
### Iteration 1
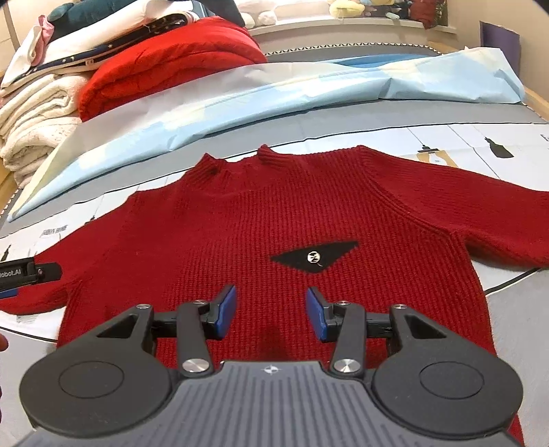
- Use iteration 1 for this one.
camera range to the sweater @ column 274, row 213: 30 cm

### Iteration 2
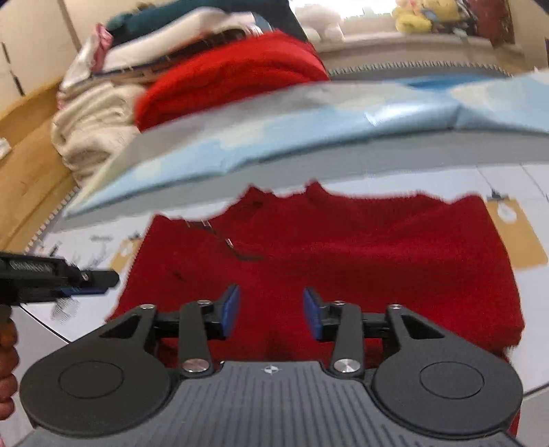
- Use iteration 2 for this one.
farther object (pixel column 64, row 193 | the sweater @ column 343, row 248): Pixel column 64, row 193
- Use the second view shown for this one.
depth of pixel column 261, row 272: 28 cm

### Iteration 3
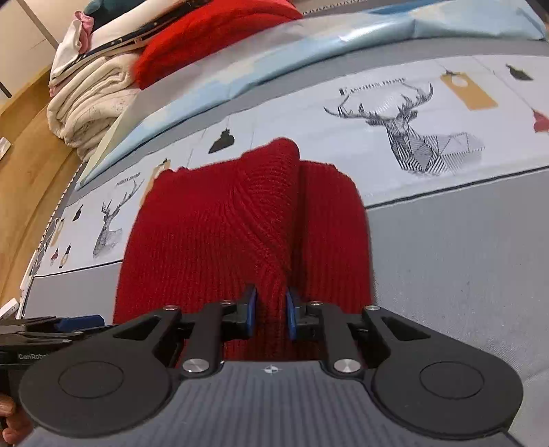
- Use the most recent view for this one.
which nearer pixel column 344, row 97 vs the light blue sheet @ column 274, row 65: Pixel column 344, row 97
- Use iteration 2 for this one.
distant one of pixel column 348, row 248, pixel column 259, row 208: Pixel column 259, row 208
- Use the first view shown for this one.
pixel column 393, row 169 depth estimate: 30 cm
